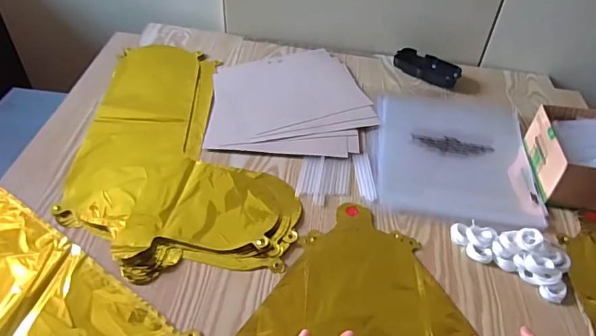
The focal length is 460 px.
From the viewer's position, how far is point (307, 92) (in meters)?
0.72

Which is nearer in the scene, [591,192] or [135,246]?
[135,246]

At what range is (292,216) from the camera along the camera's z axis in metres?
0.54

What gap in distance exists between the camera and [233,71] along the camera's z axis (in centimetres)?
74.6

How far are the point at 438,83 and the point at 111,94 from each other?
513 millimetres

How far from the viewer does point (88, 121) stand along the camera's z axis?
2.100 feet

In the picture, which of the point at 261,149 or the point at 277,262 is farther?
the point at 261,149

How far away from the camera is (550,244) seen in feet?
1.73

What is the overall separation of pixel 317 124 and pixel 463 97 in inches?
10.31

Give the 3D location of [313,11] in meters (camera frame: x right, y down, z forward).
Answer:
(0.028, -0.271, 0.787)

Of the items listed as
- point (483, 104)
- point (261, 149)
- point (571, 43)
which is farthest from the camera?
point (571, 43)

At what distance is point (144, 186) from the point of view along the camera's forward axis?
1.833ft

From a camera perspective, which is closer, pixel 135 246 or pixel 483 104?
pixel 135 246

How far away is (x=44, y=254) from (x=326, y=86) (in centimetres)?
44.9

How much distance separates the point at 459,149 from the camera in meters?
0.64

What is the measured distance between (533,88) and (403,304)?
0.51 meters

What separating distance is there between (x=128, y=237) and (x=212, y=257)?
0.09m

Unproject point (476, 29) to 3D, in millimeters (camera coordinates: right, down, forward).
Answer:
(309, -239, 774)

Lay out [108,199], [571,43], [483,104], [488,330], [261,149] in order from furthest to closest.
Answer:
[571,43]
[483,104]
[261,149]
[108,199]
[488,330]

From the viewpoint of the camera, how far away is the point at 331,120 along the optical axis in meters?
0.67

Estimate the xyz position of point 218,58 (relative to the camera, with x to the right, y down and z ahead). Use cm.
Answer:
(-13.2, -18.2, 76.9)

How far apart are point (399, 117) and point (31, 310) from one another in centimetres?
50.7

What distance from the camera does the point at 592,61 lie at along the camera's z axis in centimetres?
100.5
